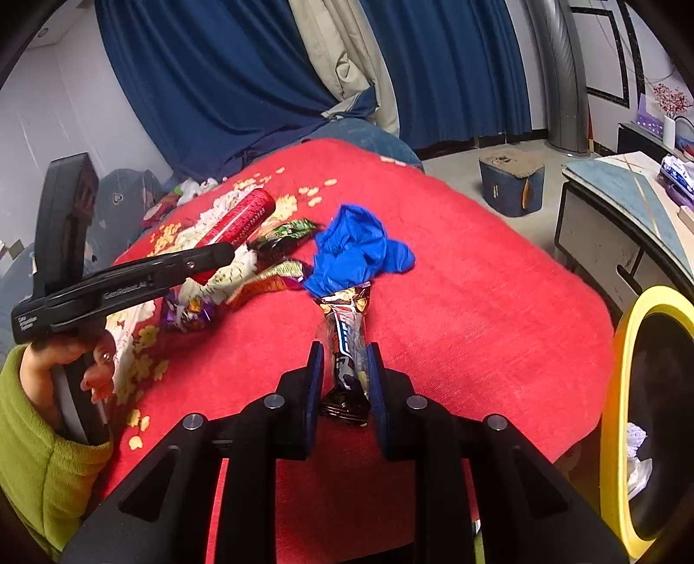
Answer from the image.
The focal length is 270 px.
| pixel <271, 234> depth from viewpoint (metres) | 0.26 |
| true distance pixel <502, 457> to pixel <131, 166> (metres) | 2.23 |
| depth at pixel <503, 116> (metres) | 1.45 |
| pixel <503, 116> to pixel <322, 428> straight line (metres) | 2.25 |
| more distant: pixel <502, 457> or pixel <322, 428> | pixel <322, 428> |
